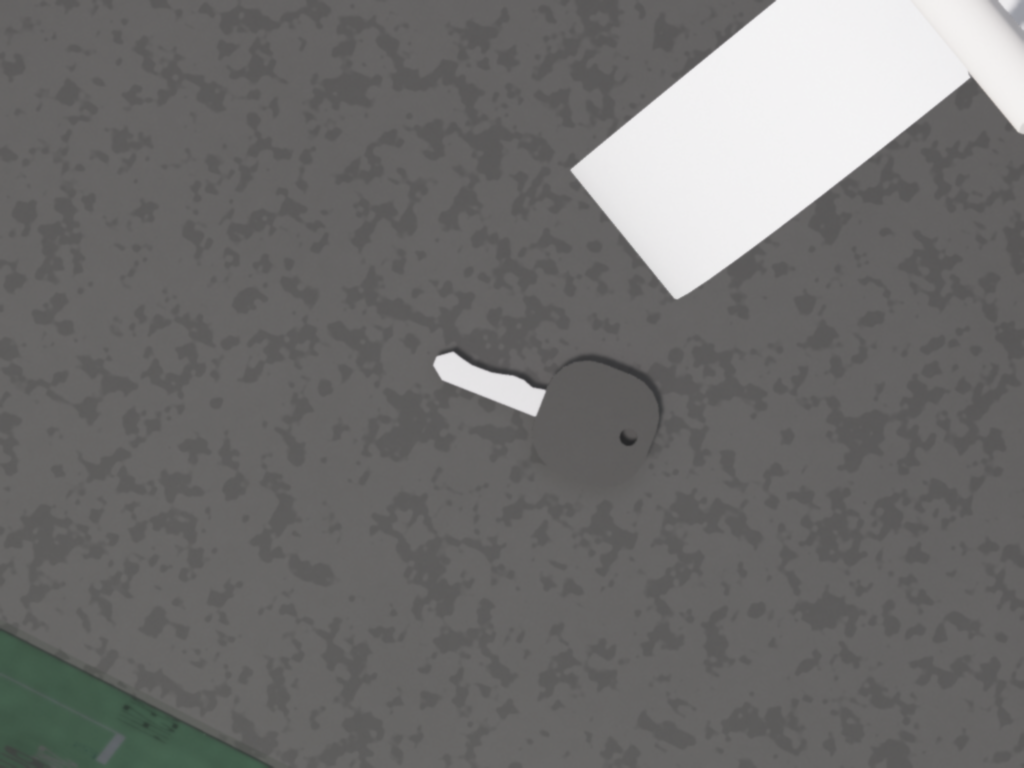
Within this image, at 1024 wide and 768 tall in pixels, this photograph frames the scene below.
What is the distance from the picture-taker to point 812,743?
1011 mm

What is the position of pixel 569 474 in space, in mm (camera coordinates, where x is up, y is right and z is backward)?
(-20, 13, -1005)

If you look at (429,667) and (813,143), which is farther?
(429,667)

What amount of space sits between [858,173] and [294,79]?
12.8 centimetres

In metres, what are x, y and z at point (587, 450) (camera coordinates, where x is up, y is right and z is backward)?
(-0.015, 0.017, -1.005)

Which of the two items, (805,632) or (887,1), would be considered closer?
(887,1)

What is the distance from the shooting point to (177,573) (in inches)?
39.74

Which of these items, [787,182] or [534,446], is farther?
[534,446]

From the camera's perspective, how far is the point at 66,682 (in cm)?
180.6

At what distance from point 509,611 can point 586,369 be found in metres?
0.057

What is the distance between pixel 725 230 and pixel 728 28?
0.394 metres

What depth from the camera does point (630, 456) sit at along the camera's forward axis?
100.5cm

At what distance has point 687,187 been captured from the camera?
2.021 feet

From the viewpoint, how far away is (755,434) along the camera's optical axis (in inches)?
39.70

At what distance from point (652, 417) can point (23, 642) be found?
2.916 feet

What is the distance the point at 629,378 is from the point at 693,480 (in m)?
0.028

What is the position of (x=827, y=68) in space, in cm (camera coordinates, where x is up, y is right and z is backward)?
(4.2, 4.2, -59.7)

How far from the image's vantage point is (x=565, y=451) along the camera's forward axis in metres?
1.005

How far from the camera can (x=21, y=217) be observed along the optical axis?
100.7cm

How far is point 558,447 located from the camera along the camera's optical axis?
1.005m

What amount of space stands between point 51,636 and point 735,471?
6.24 inches
